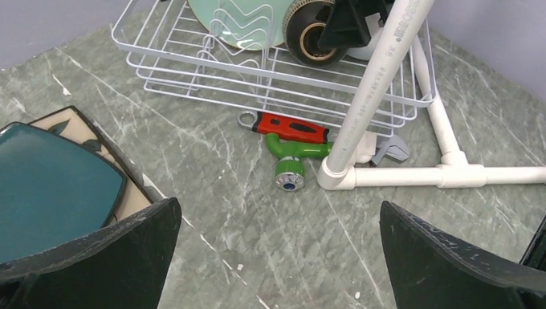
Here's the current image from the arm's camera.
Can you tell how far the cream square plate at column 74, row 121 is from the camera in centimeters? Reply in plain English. It's about 47 centimeters away.
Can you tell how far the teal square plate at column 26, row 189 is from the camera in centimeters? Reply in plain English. It's about 40 centimeters away.
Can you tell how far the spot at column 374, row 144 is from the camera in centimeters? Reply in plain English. It's about 47 centimeters away.
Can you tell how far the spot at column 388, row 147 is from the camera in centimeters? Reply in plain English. It's about 50 centimeters away.
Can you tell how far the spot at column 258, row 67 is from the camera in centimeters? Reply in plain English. It's about 57 centimeters away.
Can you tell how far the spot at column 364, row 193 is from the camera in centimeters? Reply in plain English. It's about 47 centimeters away.
